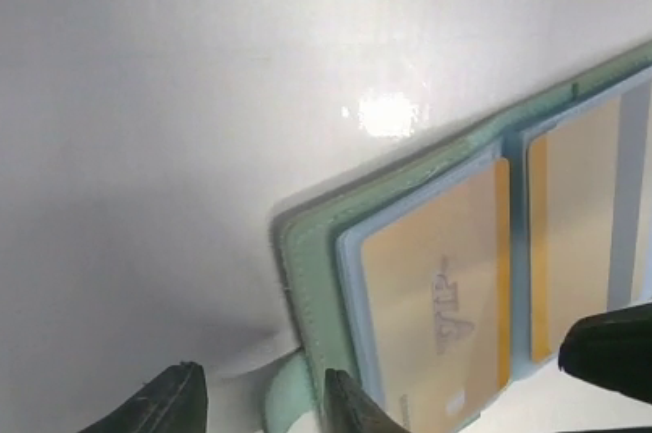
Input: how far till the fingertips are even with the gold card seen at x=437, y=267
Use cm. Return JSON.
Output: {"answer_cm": 3.9}
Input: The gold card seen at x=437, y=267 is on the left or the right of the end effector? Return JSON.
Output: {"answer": "right"}
